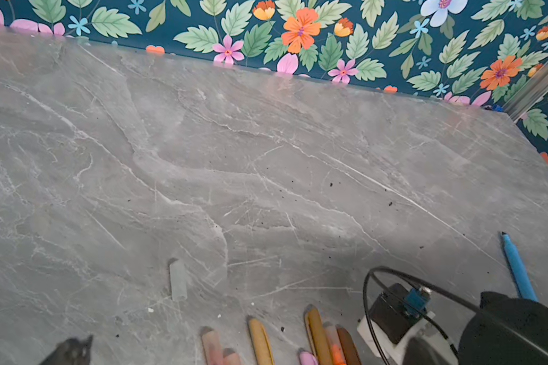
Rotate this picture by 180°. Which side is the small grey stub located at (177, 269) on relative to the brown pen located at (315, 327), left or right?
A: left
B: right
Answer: B
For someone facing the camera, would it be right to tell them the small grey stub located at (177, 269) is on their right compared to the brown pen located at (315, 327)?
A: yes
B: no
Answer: A
